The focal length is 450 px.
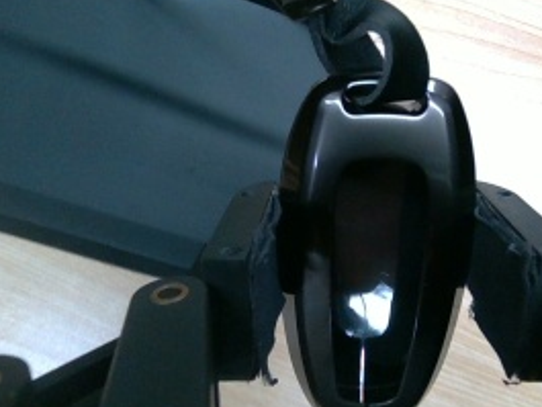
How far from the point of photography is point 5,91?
0.249 metres

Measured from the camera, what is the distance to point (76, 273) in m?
0.247

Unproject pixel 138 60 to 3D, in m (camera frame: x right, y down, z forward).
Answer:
(-0.069, -0.075, 0.242)

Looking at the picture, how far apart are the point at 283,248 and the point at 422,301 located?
0.030 m

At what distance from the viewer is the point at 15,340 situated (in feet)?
0.821

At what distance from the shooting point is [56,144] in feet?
0.810

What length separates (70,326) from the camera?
0.247m

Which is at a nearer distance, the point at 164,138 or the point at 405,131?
the point at 405,131

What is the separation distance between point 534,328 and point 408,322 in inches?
1.07

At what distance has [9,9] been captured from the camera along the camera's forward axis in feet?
0.814

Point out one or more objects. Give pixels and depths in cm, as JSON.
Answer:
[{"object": "glossy black key fob", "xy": [375, 252], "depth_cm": 8.7}]

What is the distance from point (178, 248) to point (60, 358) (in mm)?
83

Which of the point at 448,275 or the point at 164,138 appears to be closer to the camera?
the point at 448,275

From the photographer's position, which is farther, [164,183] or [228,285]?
[164,183]

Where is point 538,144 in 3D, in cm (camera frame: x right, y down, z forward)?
(14.5, -3.2, 22.3)

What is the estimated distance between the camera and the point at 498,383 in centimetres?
22.6

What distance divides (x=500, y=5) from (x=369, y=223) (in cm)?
20.7

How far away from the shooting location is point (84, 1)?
24.4 cm
